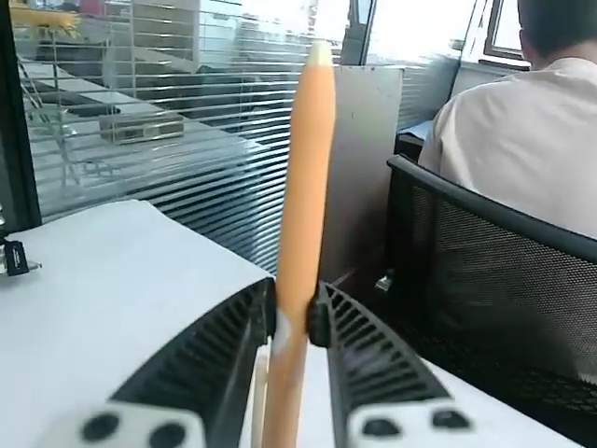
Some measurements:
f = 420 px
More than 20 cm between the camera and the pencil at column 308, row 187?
no
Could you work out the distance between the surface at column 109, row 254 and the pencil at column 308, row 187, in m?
Close to 0.518 m.
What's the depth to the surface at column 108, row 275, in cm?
Around 52.8 cm.
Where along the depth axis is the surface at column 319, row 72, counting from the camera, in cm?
It's about 12.2 cm away.
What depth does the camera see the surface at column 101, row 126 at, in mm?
Depth: 652 mm.
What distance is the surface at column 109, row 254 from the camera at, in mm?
Looks like 565 mm.
